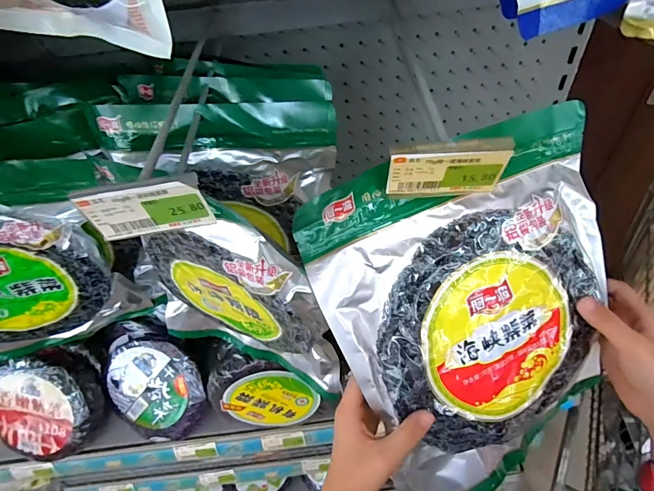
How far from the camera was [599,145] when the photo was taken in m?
1.13

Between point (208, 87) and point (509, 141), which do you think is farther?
point (208, 87)

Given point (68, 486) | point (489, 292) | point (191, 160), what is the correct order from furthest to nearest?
point (68, 486) > point (191, 160) > point (489, 292)

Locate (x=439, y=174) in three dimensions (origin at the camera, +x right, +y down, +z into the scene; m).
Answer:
(0.080, -0.049, 0.257)

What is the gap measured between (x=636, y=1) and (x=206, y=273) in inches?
17.87

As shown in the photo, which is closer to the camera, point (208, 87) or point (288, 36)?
point (208, 87)

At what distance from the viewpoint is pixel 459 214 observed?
0.29 metres

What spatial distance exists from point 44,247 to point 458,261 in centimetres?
44.1

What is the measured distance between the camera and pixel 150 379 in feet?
2.22

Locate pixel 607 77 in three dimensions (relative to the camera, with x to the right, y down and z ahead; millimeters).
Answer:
(789, -471, 1014)

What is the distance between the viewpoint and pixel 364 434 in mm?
292

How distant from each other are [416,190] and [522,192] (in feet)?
0.34

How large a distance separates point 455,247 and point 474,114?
19.58 inches

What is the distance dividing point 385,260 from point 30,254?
40.3 centimetres

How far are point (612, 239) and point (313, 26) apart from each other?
1174mm

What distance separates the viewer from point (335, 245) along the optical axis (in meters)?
0.28

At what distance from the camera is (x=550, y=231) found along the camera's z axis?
305 mm

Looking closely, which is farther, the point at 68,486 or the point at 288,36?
the point at 68,486

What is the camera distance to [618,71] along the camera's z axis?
38.55 inches

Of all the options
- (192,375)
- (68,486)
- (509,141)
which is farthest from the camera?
(68,486)

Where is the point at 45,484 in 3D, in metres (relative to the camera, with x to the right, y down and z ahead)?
(-0.630, 0.541, 0.854)

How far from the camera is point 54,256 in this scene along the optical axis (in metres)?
0.45

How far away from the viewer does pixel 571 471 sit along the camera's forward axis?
91.7 centimetres
